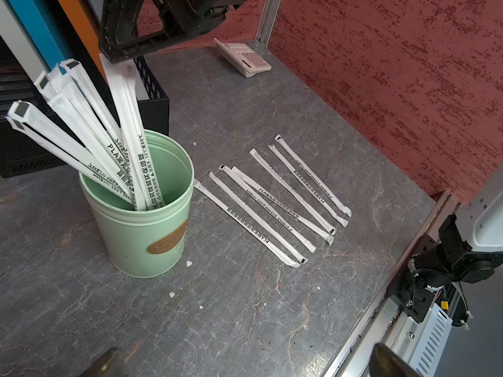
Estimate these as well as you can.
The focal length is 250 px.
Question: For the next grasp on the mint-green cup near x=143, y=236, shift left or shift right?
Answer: left

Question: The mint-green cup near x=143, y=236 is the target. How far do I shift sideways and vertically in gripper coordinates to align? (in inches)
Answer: left by 4.1 in and down by 1.7 in

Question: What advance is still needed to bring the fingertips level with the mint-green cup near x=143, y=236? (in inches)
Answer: 6.1 in

